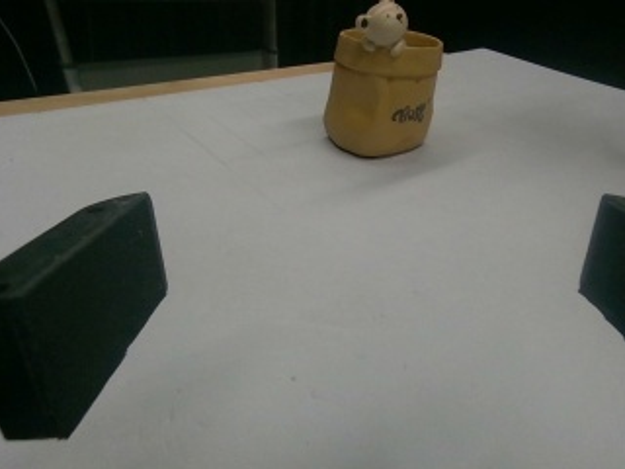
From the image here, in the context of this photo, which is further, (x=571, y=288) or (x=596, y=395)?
(x=571, y=288)

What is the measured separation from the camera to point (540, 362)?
16.5 cm

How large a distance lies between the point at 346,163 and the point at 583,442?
22.1 centimetres

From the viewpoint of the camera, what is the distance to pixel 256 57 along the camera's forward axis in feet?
6.052

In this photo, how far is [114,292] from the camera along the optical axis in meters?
0.074

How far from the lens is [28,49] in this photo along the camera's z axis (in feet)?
4.577

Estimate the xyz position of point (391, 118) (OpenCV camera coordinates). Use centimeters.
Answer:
(5.6, -8.2, 29.6)

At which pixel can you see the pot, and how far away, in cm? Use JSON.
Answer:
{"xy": [383, 92], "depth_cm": 28.6}

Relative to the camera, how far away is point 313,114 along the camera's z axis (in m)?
0.386

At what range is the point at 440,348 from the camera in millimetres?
171

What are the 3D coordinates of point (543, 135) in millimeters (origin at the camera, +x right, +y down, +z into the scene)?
(215, -92, 374)

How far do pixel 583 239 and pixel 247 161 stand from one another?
0.732 ft

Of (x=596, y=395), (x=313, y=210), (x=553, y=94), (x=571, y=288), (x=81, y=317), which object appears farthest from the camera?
(x=553, y=94)

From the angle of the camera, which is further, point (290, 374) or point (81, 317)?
point (290, 374)

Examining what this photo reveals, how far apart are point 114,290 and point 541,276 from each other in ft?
0.668

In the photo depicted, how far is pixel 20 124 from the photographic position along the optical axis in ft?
1.102

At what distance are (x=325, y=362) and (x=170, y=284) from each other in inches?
3.19

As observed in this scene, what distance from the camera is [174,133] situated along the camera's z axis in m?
0.336
